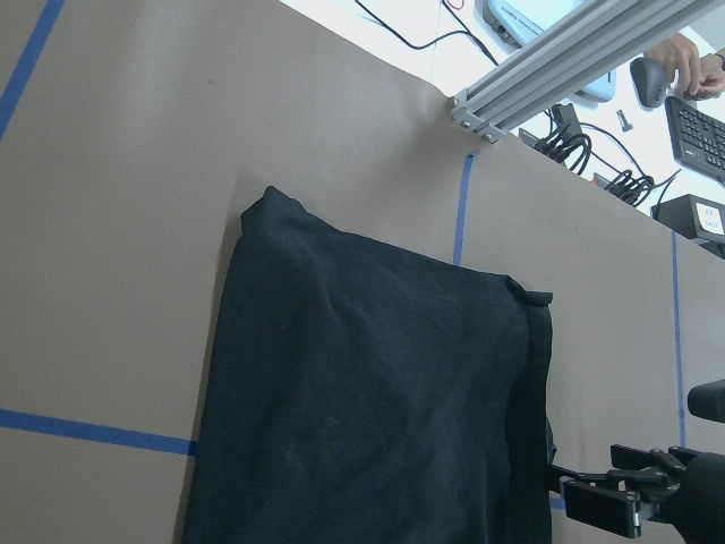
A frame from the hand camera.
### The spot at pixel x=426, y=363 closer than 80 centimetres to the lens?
yes

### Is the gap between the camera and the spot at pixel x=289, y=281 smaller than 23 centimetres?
no

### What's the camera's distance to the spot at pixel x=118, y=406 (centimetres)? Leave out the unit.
35.1

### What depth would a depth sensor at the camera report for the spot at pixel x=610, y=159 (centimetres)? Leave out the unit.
93.6

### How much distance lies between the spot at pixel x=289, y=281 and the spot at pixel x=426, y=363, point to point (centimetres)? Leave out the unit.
15.1

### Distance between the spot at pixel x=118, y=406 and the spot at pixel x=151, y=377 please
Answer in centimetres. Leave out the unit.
2.7

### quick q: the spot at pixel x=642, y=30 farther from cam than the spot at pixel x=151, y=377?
yes

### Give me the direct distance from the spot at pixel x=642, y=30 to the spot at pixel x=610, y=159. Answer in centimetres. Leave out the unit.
54.7

